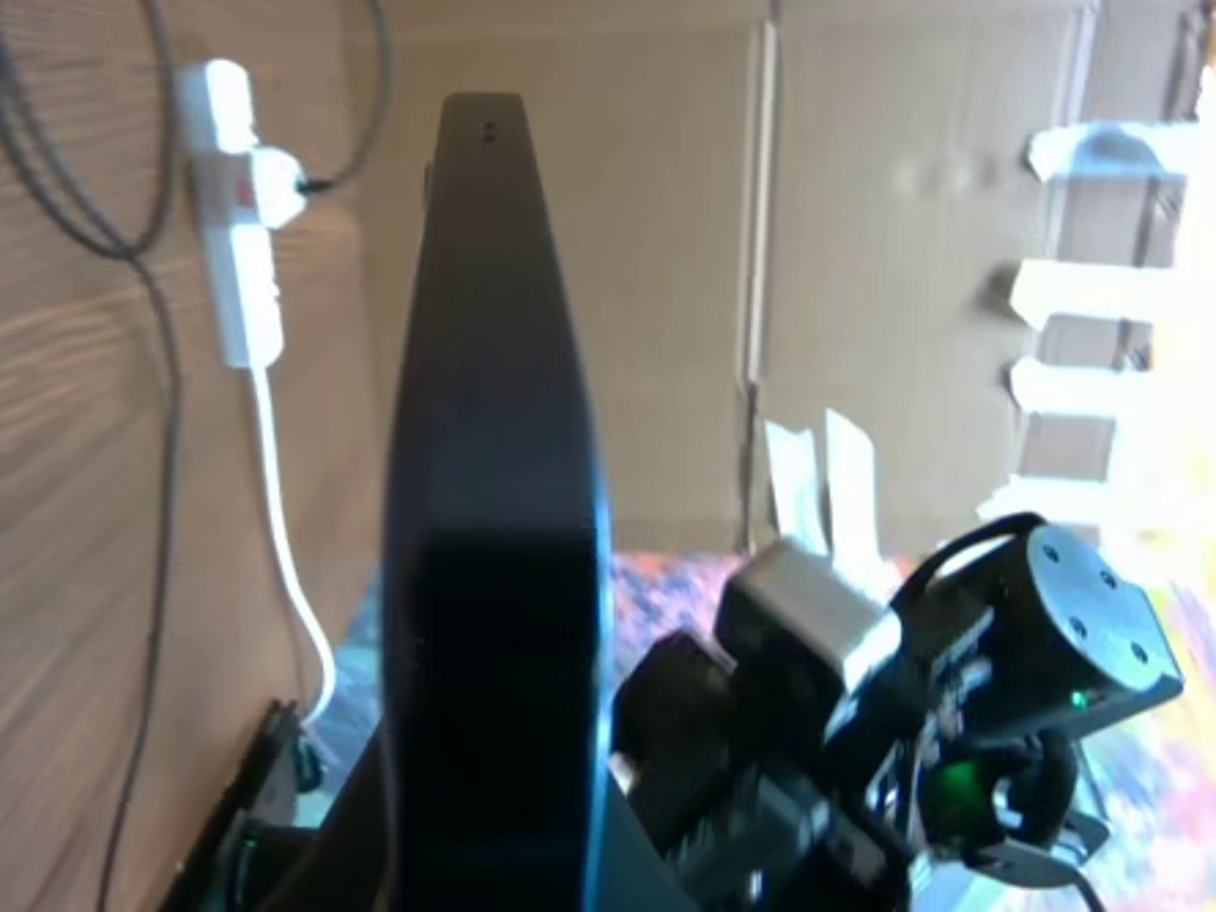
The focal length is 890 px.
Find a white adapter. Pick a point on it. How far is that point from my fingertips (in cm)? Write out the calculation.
Where the fingertips would meet: pixel (491, 736), depth ≈ 9.5 cm
White adapter: pixel (245, 173), depth ≈ 57.3 cm
Ahead = object depth - fingertip depth = 57.3 - 9.5 = 47.8 cm
Right of the fingertips ≈ -16.4 cm
Down from the fingertips ≈ -19.3 cm
Total distance = √(ahead² + right² + down²) = √(47.8² + (-16.4)² + (-19.3)²) = 54.1 cm
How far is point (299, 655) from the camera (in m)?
0.782
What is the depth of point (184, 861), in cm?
56.7
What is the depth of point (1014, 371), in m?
0.977
